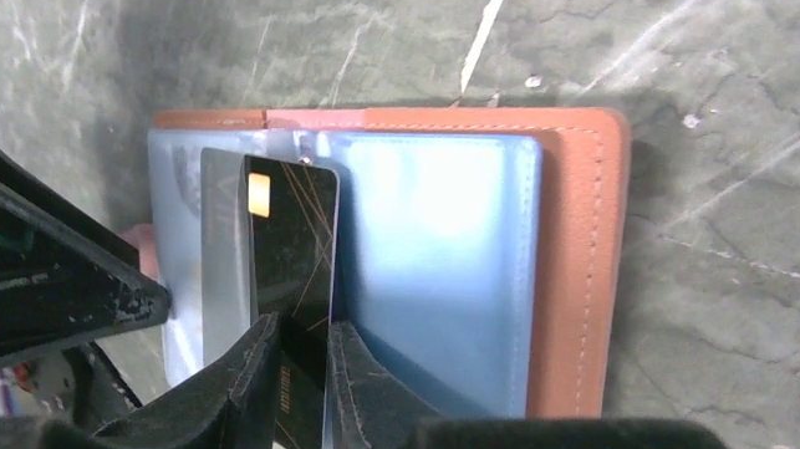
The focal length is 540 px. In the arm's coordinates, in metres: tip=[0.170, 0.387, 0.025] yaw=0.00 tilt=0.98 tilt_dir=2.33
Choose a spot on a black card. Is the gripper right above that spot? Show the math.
Black card: at (291, 231)
Going straight down, the gripper lands at: (303, 327)
Offset right in the picture ≈ -0.001 m
Offset up in the picture ≈ 0.027 m
Picture right, in the arm's axes = (cos(yaw), sin(yaw)) = (cos(0.00), sin(0.00)) = (1.000, 0.000)
Picture up, in the arm's axes = (-sin(yaw), cos(yaw)) = (0.000, 1.000)
Move = offset right · picture right + offset up · picture up = -0.001 · (1.000, 0.000) + 0.027 · (0.000, 1.000) = (-0.001, 0.027) m
Target = tip + move = (0.170, 0.387) + (-0.001, 0.027) = (0.169, 0.414) m
Distance to move = √((-0.001)² + 0.027²) = 0.027 m
Lined up (within 0.02 m)? 0.027 ≥ 0.02, so no
